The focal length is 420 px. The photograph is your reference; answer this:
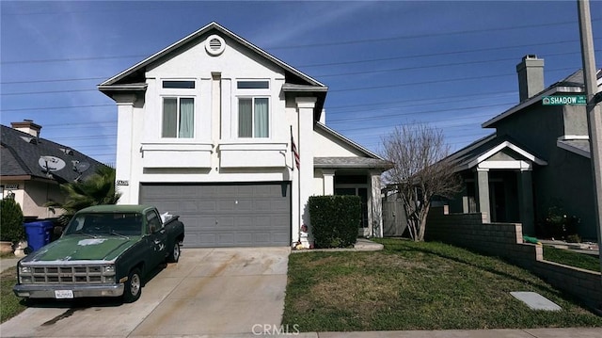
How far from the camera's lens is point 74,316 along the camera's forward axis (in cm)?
738

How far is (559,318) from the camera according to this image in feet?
23.1

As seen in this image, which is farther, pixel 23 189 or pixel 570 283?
pixel 23 189

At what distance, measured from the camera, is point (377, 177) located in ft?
56.1

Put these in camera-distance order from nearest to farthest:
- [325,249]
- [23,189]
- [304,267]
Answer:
[304,267]
[325,249]
[23,189]

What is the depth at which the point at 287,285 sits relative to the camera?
9.09 meters

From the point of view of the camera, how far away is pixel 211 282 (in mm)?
9469

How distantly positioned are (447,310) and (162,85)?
36.2 ft

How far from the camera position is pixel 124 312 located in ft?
24.8

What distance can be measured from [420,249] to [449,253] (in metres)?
1.01

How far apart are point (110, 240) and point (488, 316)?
23.2ft

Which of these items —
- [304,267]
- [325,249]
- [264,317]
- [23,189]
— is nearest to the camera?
[264,317]

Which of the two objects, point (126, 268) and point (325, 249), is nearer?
point (126, 268)

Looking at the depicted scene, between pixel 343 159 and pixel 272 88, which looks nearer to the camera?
pixel 272 88

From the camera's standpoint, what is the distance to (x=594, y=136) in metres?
7.72

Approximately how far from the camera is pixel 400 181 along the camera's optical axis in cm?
1588

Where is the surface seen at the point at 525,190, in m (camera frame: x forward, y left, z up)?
(16.56, -8.78, -0.85)

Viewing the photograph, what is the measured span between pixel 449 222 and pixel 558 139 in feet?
19.3

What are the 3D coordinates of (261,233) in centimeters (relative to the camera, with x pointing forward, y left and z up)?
(1375, 127, -211)

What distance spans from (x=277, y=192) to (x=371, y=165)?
4273mm

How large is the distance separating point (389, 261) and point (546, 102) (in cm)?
518

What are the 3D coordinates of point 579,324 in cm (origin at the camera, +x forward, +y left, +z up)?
(687, -453, -252)

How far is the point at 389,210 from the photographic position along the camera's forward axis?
60.2ft
